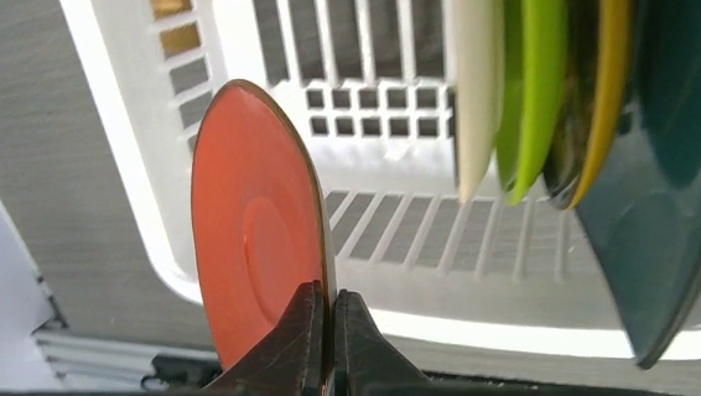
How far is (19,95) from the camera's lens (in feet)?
1.65

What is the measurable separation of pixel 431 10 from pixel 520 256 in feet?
0.51

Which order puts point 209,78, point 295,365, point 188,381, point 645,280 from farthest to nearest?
1. point 188,381
2. point 209,78
3. point 645,280
4. point 295,365

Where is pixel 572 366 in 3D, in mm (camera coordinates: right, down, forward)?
(178, 135, 420)

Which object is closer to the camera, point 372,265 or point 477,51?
point 477,51

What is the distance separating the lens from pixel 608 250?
0.774 feet

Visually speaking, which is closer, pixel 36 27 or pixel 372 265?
pixel 372 265

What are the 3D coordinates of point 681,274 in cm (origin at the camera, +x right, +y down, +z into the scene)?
(9.7, 2.2, 15.6)

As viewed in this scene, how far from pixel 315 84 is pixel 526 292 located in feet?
0.67

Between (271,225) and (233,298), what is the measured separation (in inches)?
1.78

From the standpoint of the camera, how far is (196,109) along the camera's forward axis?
32.4 cm

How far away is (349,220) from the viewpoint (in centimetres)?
34.9

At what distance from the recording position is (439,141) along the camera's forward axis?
0.36m

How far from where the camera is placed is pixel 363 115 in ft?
1.23

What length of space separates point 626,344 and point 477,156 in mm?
107

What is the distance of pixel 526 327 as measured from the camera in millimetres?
242

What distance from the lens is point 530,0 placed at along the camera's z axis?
18.1 cm

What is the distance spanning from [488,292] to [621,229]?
70mm

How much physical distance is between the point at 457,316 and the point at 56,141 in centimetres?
43.6

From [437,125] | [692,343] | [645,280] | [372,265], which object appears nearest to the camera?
[645,280]

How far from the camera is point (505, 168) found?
0.23 metres

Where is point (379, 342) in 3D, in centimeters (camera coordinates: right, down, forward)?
(0.5, 2.7, 9.9)
